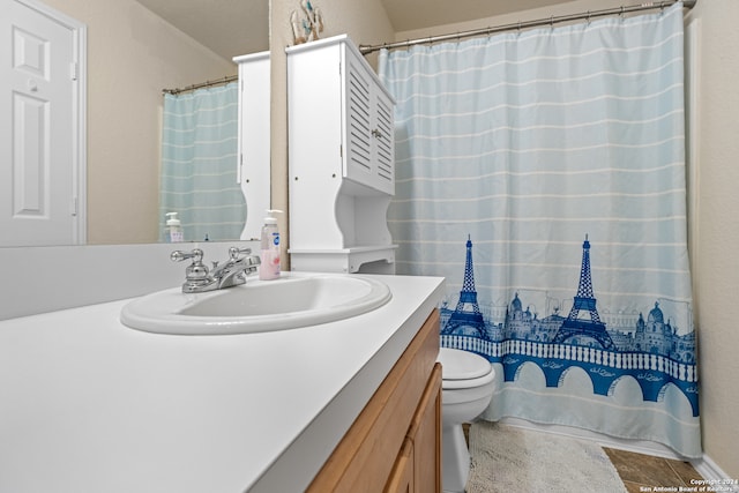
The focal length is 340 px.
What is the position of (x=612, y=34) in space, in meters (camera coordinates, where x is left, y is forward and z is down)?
(-1.11, 1.57, -0.97)

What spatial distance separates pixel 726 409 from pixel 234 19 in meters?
2.15

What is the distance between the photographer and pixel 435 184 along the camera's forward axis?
179 cm

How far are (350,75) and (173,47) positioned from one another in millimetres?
607

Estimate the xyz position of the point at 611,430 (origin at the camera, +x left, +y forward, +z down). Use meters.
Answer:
(-1.08, 1.54, 0.82)

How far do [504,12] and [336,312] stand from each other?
2472mm

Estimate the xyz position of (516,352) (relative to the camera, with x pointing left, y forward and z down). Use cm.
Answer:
(-71, 167, 51)

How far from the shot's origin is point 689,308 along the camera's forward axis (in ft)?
4.61

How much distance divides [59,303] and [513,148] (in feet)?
5.70

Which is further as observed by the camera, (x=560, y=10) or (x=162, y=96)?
(x=560, y=10)

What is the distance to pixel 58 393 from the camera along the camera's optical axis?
11.9 inches

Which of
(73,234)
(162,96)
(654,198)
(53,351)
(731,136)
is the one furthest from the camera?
(654,198)

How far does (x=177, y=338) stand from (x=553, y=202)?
5.46 feet

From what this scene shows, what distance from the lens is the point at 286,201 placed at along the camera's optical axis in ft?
4.21

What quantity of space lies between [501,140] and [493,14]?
3.77ft

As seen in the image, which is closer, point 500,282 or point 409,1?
point 500,282

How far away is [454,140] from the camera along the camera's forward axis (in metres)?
1.77

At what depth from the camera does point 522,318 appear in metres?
1.66

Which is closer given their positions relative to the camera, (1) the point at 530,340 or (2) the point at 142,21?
(2) the point at 142,21

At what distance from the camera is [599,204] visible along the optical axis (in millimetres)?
1573

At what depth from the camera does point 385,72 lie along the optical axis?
6.10 feet

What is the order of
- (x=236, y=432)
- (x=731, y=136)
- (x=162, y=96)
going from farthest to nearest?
(x=731, y=136)
(x=162, y=96)
(x=236, y=432)

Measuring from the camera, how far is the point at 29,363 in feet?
1.25
